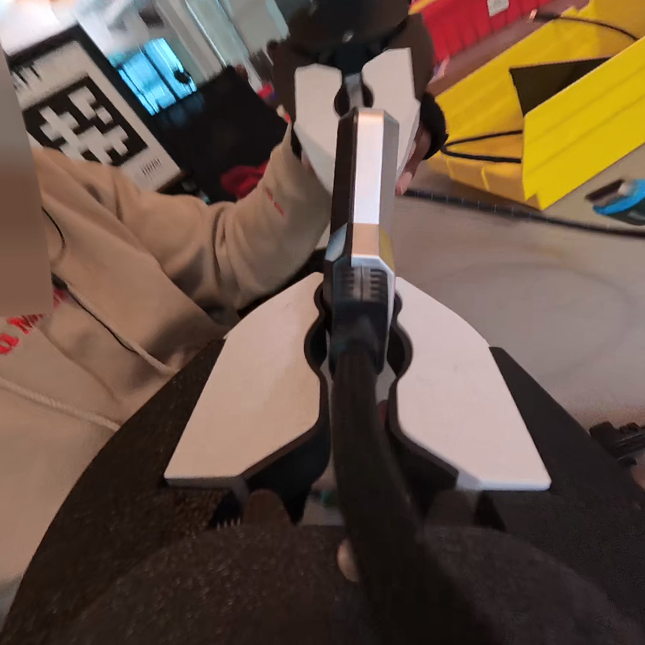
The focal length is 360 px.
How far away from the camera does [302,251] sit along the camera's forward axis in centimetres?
39.3

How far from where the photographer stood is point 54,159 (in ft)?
1.367

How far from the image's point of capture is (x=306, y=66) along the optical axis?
203 millimetres

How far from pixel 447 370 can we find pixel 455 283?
278mm

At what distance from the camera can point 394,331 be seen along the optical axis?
0.099 meters

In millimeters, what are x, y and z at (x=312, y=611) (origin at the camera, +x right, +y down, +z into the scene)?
(-1, 35, 47)

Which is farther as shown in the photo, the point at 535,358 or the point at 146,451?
the point at 535,358

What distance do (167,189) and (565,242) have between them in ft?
2.625

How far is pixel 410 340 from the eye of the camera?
0.094m

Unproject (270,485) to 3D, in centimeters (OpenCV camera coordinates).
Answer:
(-0.9, 2.9, 6.9)

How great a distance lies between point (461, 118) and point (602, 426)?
17.00 inches

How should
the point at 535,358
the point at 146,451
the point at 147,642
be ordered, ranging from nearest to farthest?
the point at 147,642 → the point at 146,451 → the point at 535,358

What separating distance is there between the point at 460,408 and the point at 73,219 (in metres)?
0.437

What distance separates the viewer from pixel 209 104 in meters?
1.178

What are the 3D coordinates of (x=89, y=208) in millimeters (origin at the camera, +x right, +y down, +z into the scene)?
(-243, -123, 408)

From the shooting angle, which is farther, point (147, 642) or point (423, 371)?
point (423, 371)

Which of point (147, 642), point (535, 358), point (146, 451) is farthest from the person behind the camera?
point (535, 358)

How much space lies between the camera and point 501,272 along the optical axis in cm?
31.4

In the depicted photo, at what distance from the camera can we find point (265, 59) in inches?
155.25

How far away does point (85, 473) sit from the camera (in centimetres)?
7.0

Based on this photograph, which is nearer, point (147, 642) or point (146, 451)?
point (147, 642)

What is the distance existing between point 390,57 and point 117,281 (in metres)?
0.351

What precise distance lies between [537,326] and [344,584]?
10.38 inches
